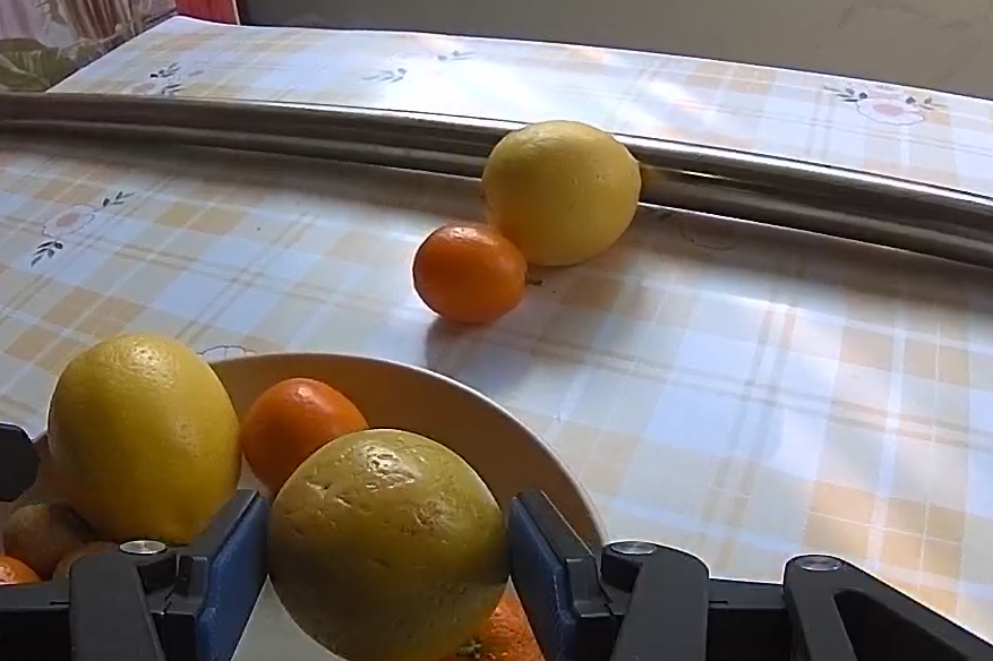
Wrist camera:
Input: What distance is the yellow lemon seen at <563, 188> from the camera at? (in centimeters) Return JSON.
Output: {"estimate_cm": 29.9}
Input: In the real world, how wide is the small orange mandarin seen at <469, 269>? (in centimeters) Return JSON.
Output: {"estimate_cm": 4.0}
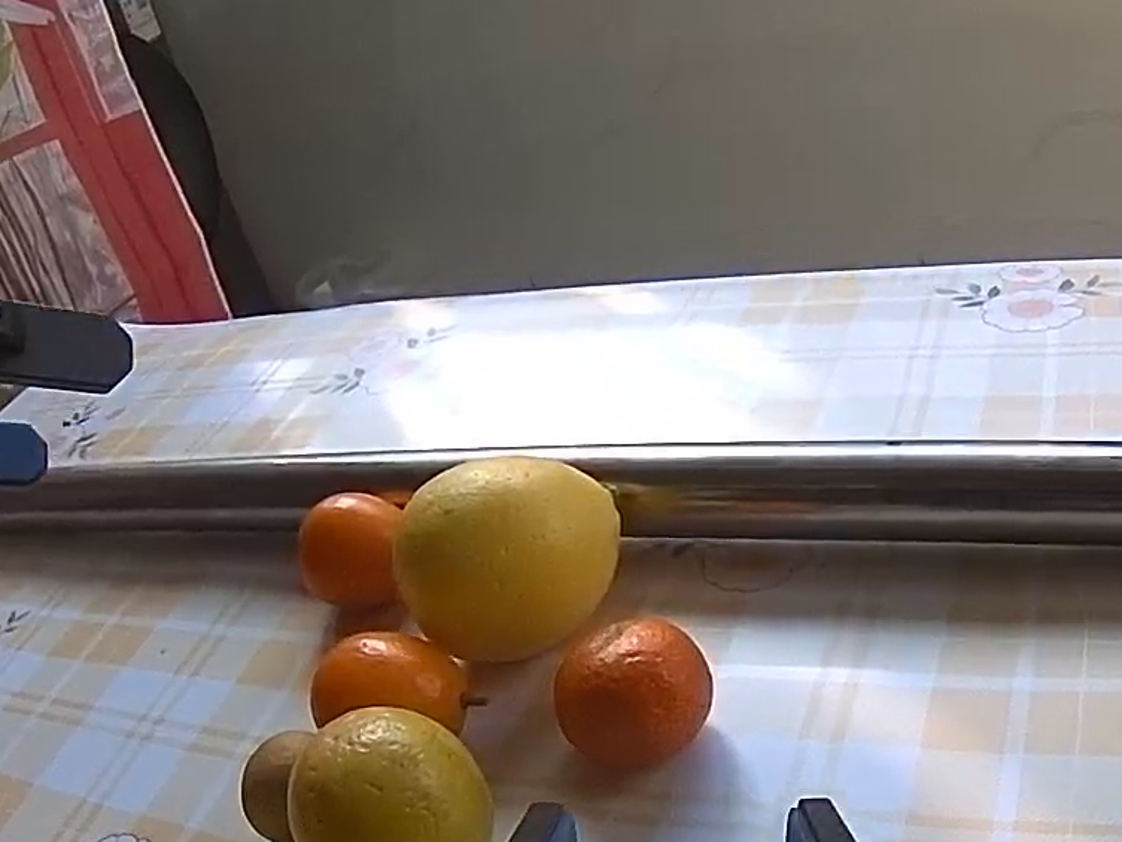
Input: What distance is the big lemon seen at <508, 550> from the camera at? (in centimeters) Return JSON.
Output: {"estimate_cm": 28.2}
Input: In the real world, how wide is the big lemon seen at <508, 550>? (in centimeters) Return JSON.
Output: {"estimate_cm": 6.0}
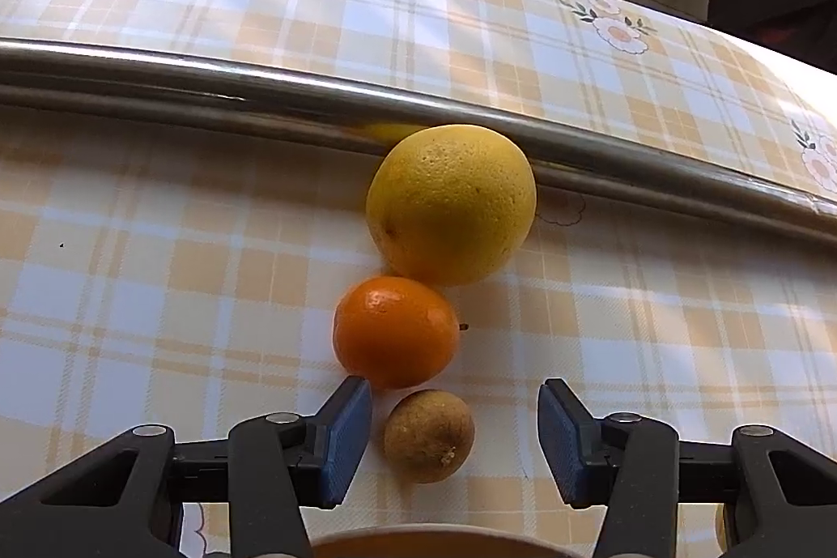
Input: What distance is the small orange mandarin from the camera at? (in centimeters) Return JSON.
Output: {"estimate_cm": 17.8}
